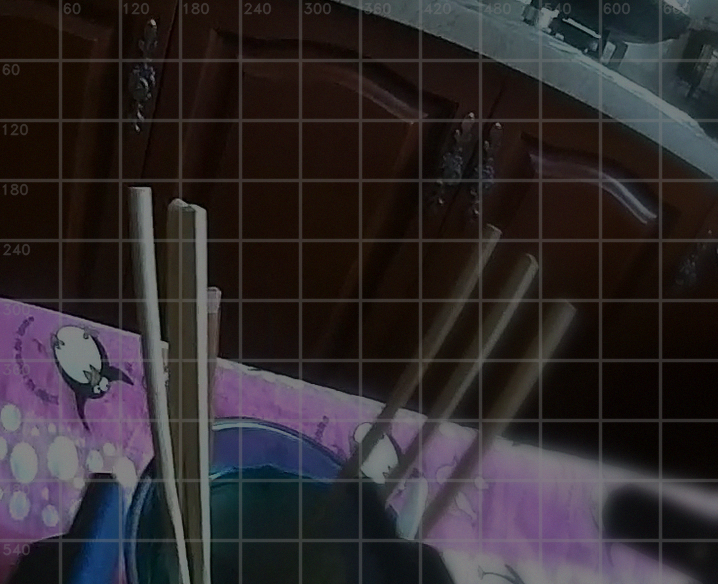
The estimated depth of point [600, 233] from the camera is 83.8 cm.
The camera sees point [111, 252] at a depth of 80.0 cm.
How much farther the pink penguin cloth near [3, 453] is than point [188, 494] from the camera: 9.3 cm.
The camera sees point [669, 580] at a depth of 40.7 cm.
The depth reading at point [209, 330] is 18.5 cm.
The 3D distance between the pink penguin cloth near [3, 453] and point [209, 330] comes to 19.4 cm.
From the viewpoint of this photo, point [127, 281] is 83.0 cm away.
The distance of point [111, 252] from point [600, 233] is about 71.0 cm.
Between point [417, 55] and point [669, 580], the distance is 60.5 cm.
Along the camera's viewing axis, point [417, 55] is 68.3 cm out.
